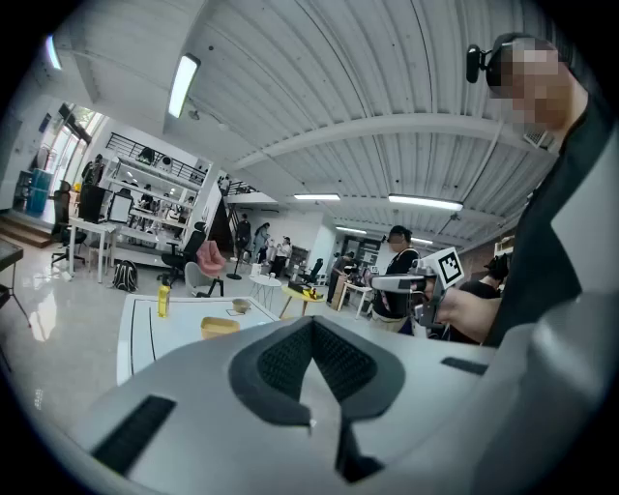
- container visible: Yes
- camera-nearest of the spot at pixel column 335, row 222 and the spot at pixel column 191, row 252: The spot at pixel column 191, row 252
